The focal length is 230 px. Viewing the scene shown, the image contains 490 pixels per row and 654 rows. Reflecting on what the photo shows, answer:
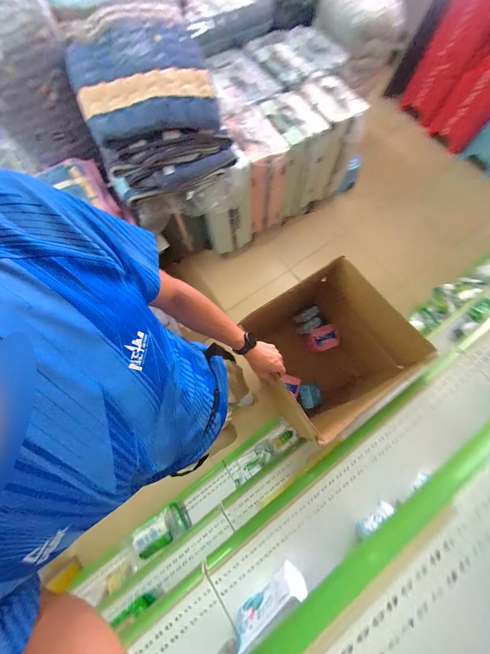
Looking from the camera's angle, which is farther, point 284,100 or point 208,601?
point 284,100

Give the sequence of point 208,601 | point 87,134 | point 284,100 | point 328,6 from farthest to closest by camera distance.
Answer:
point 328,6 > point 284,100 > point 87,134 > point 208,601

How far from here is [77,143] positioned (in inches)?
47.05

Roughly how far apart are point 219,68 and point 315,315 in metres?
1.86

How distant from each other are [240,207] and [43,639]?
1523 mm

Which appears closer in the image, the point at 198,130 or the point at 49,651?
the point at 49,651

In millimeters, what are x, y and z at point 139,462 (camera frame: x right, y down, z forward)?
(-135, 172, 287)

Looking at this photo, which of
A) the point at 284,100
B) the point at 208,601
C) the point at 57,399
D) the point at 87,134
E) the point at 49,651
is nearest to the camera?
the point at 57,399

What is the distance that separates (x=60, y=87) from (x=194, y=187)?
26.45 inches

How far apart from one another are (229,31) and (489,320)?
2.61m

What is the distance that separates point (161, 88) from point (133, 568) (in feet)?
6.73

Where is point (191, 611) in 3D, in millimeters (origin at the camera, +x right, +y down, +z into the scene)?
(-118, 627, 498)

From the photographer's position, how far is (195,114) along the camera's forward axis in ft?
3.16

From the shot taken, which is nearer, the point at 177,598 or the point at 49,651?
the point at 49,651

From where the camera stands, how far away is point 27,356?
0.17 metres

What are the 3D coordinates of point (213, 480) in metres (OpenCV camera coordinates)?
(-0.163, 0.799, 1.175)

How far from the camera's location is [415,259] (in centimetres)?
195.6

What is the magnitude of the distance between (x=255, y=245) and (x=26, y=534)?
1.90 metres

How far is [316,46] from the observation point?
1511mm

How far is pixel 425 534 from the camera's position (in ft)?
0.94

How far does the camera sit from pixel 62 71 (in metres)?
0.96

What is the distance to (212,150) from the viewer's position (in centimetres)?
107.1

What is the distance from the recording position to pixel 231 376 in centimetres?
64.3
